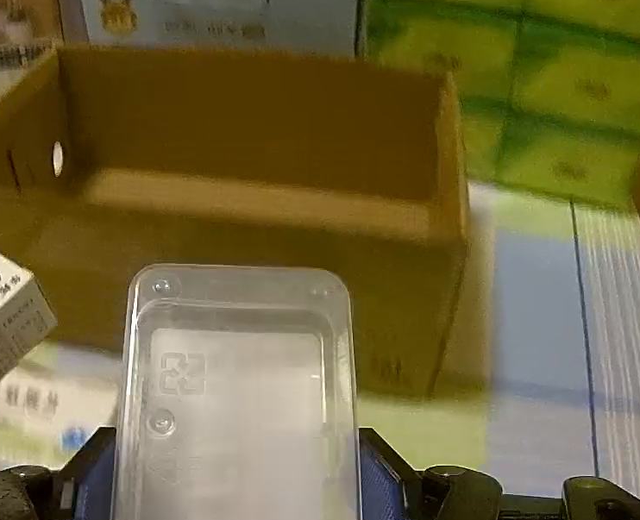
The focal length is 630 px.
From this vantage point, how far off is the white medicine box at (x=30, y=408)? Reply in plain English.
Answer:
It's about 349 mm away.
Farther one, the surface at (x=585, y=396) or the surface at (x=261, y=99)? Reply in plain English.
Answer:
The more distant is the surface at (x=261, y=99).
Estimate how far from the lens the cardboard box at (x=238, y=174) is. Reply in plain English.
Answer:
About 566 mm.
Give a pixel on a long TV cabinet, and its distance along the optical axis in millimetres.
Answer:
I can't spot any long TV cabinet.
